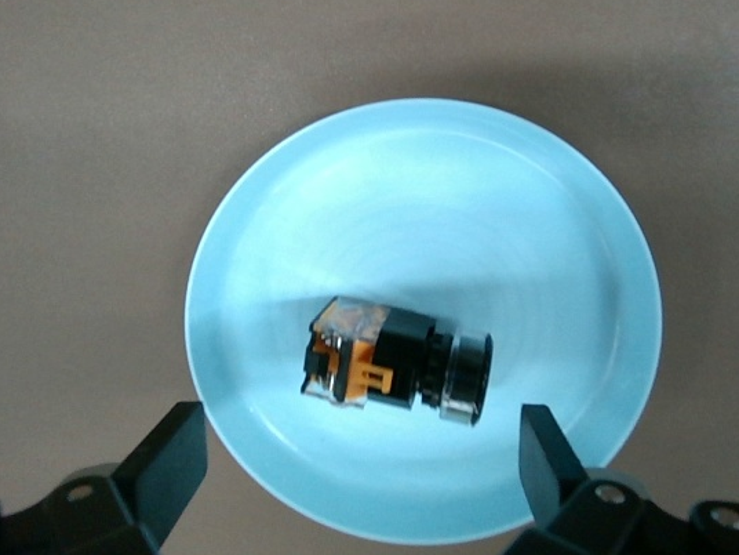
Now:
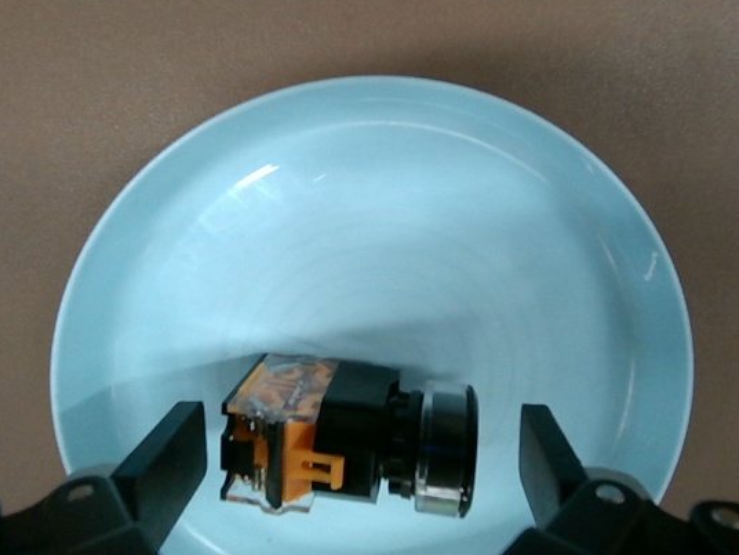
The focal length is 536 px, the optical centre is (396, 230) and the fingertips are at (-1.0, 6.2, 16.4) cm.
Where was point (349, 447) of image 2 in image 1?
[397, 364]
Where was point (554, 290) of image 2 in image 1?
[561, 270]
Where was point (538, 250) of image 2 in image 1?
[551, 238]
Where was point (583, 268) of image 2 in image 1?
[585, 255]
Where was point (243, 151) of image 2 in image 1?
[335, 144]
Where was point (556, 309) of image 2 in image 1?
[561, 284]
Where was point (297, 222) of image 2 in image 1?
[369, 200]
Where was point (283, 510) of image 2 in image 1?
[345, 404]
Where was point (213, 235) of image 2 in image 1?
[306, 204]
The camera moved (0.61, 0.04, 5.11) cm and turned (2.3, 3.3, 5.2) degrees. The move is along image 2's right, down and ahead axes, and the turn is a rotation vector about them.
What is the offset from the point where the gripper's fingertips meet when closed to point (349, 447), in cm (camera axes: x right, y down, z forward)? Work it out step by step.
In image 1: (397, 364)
Lens distortion: small
Without the rotation = (397, 364) rotated by (-2.3, -3.3, -5.2) degrees = (379, 388)
Shift in y = 388 - 447 = -59 px
Pixels from centre = 388 - 230 = 158 px
Depth = (focal length * move down - pixels from centre * move ahead) / shift = (536 * 0.04 - 158 * 5.11) / (-59) = (21.44 - 807.38) / (-59) = -785.94 / (-59) = 13.3 cm
Right of the camera = (x - centre x) * depth / focal length = (349 - 396) * 13.3 / 536 = -1.2 cm
Down from the camera = (y - centre y) * depth / focal length = (447 - 230) * 13.3 / 536 = 5.4 cm
From the fingertips = (right, down, depth) - fingertips = (-1.2, 5.4, 13.3) - (-1.0, 6.2, 16.4) = (-0.2, -0.8, -3.1) cm
Between the fingers? maybe
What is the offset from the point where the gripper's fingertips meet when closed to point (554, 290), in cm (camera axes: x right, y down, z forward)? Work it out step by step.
In image 1: (561, 270)
Lens distortion: small
Without the rotation = (561, 270) rotated by (-2.3, -3.3, -5.2) degrees = (532, 277)
Shift in x = 532 - 554 = -22 px
Pixels from centre = 532 - 396 = 136 px
Depth = (focal length * move right - pixels from centre * move ahead) / shift = (536 * 0.61 - 136 * 5.11) / (-22) = (326.96 - 694.96) / (-22) = -368 / (-22) = 16.7 cm
Right of the camera = (x - centre x) * depth / focal length = (554 - 396) * 16.7 / 536 = 4.9 cm
Down from the camera = (y - centre y) * depth / focal length = (290 - 230) * 16.7 / 536 = 1.9 cm
From the fingertips = (right, down, depth) - fingertips = (4.9, 1.9, 16.7) - (-1.0, 6.2, 16.4) = (5.9, -4.3, 0.3) cm
Between the fingers? no
